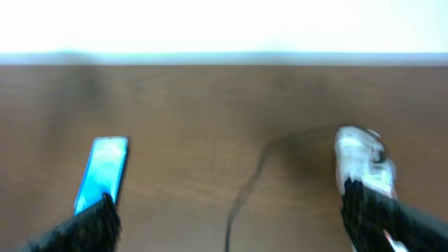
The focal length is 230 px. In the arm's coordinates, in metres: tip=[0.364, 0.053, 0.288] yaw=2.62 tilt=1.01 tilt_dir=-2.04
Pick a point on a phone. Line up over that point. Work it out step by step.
Phone: pixel (105, 171)
Going straight down, the gripper lands: below the image
Gap right in the image: about -0.243 m
Gap up in the image: about 0.134 m
Image right, in the arm's axes = (cos(yaw), sin(yaw)) = (cos(2.62), sin(2.62)) = (-0.867, 0.498)
Image up, in the arm's axes = (-sin(yaw), cos(yaw)) = (-0.498, -0.867)
Move = gap right * image right + gap up * image up = -0.243 * (-0.867, 0.498) + 0.134 * (-0.498, -0.867) = (0.144, -0.237) m
Goal = tip + move = (0.364, 0.053) + (0.144, -0.237) = (0.508, -0.184) m
Length of the move = sqrt(0.144^2 + (-0.237)^2) = 0.277 m
Lined up to begin with (within 0.02 m)? 0.277 >= 0.02, so no
